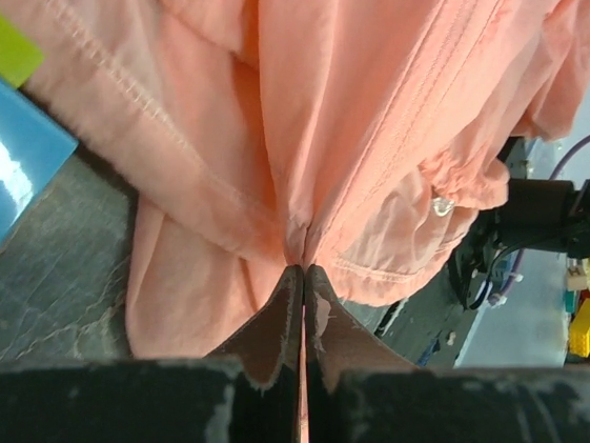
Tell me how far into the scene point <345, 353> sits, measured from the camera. ~8.1 cm
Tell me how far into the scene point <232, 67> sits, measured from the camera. ~15.8 cm
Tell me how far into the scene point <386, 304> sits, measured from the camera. ~26.2 cm
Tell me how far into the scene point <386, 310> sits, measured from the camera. ~28.3 cm
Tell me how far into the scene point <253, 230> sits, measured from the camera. ~15.9 cm
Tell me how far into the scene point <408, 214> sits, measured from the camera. ~27.2 cm
